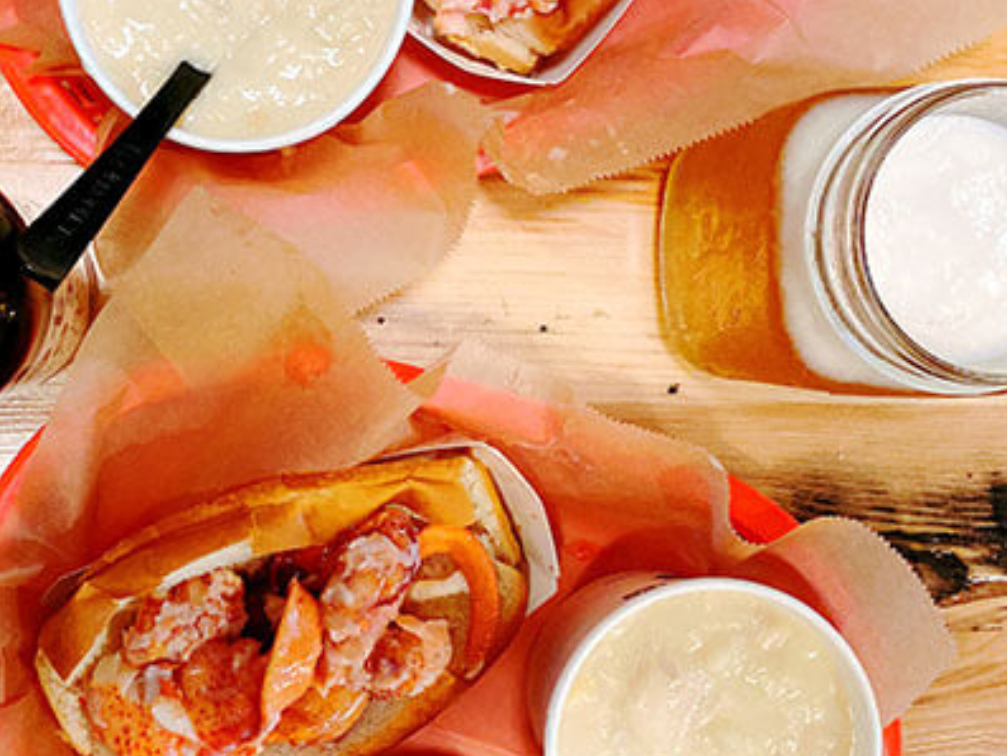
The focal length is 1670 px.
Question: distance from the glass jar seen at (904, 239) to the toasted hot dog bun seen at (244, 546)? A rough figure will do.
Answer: 20 centimetres

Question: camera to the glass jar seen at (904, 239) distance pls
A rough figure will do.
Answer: 45 centimetres

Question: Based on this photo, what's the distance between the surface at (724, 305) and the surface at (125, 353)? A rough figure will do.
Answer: 17 centimetres

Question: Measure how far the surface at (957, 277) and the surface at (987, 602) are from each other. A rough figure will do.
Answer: 10 centimetres

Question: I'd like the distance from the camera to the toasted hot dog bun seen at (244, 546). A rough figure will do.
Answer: 44 centimetres

